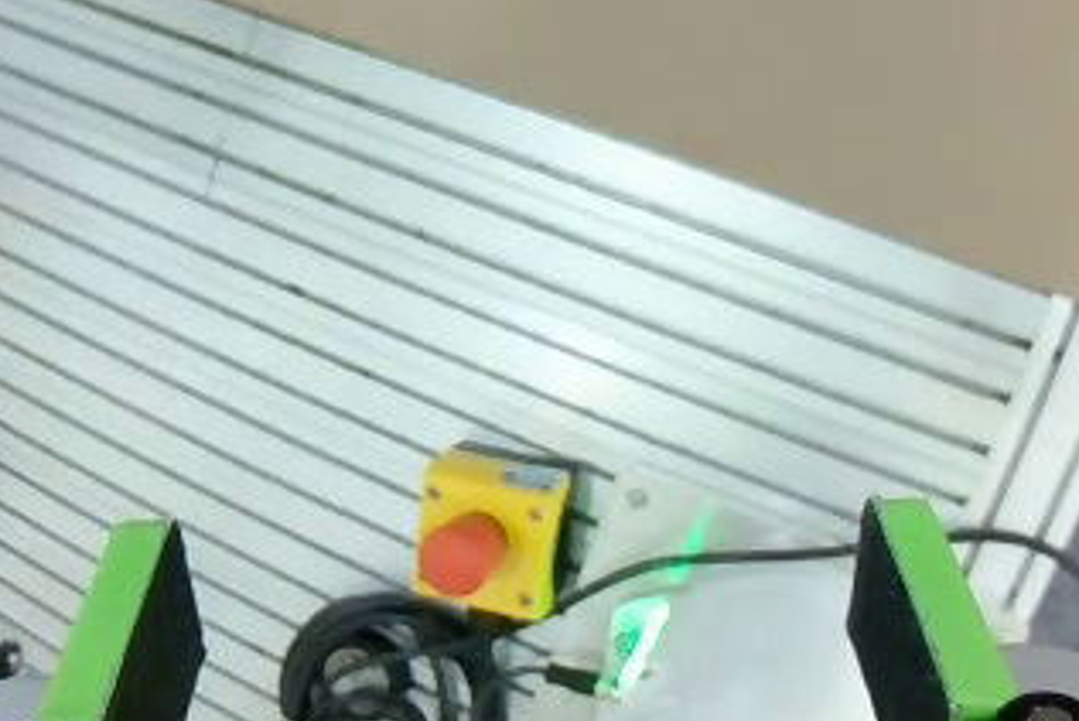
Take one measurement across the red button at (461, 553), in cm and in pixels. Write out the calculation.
True size ≈ 4.8 cm
Edge pixels: (431, 585), (496, 519)
Size in pixels = √((496 − 431)² + (585 − 519)²) = 93 px
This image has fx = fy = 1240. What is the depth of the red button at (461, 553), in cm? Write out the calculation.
Distance = focal length × true size / size in pixels = 1240 × 4.8 / 93 = 64.0 cm
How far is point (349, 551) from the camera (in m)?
0.737
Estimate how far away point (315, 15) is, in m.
0.556
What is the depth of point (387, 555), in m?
0.729
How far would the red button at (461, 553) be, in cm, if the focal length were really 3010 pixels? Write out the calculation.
Distance = focal length × true size / size in pixels = 3010 × 4.8 / 93 = 155.4 cm
